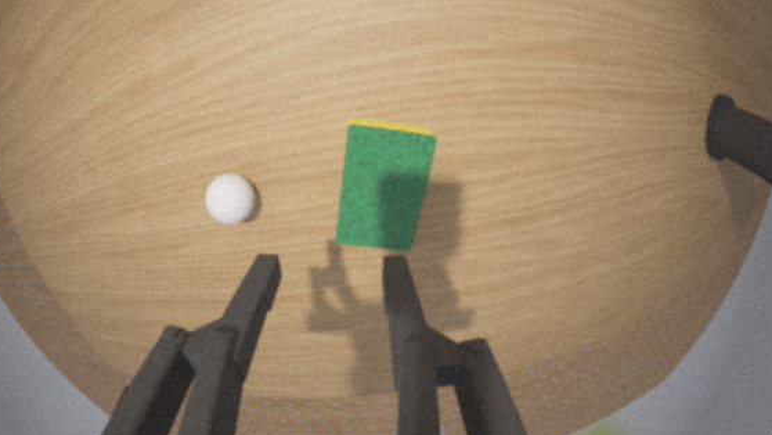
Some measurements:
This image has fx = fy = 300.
In the image from the wrist camera, what shift lines the gripper up on point (328, 277)? Tell me briefly. Answer: Correction is 0.6 in left and 4.0 in down.
Quick one: fingertip distance to the sponge? Tell me briefly. Answer: That's about 3.7 in.
Guess how far the ball is from the lens. Tell me briefly. Answer: About 7.4 in from the camera.
Work out how far left or right the ball is from the claw. Tell me briefly. Answer: Roughly 3.0 in left.
In this image, is point (603, 155) less than 6.3 in from the tips of the fingers? (yes/no) Answer: no
How far must you still advance to be level with point (328, 277)? Tell me briefly. Answer: Approx. 4.7 in.
